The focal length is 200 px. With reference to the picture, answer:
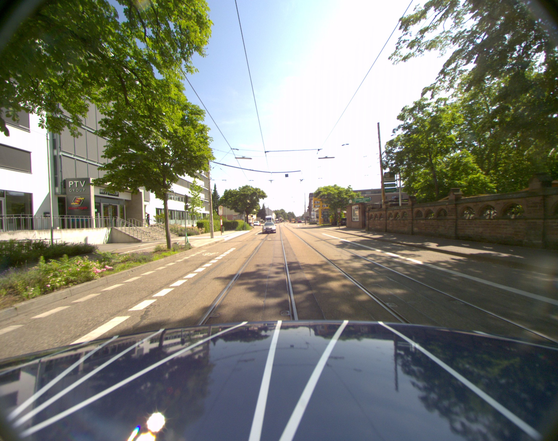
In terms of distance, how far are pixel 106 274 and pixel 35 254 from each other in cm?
510

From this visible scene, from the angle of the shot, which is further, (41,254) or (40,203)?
(40,203)

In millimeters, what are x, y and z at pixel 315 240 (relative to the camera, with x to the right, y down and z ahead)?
(2807, 1411, 15461)

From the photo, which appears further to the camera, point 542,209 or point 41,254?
point 41,254

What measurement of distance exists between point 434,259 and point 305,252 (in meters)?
5.42

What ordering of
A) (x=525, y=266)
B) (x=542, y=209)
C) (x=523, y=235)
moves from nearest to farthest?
(x=525, y=266)
(x=542, y=209)
(x=523, y=235)

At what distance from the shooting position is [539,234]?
7.27 m

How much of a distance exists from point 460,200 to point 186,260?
14841 mm

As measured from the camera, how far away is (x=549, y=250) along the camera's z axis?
7.05 metres

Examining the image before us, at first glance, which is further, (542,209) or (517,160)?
(517,160)

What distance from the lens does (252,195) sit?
37.7 metres

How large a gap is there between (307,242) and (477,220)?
9.07 metres

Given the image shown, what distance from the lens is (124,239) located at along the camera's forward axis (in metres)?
15.8

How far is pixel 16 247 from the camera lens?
846 centimetres

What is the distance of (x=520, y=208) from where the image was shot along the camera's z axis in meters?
7.96

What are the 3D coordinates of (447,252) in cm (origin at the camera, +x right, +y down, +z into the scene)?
(736, 133, 861)

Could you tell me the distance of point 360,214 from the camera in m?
26.5

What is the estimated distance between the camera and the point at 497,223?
28.8 ft

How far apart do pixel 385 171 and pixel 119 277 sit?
59.5 feet

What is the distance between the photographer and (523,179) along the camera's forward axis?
2408 cm

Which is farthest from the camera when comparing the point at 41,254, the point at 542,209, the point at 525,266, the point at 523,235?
the point at 41,254

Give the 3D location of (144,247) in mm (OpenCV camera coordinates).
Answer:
(-9582, 1784, 13904)

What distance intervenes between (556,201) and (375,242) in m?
7.63
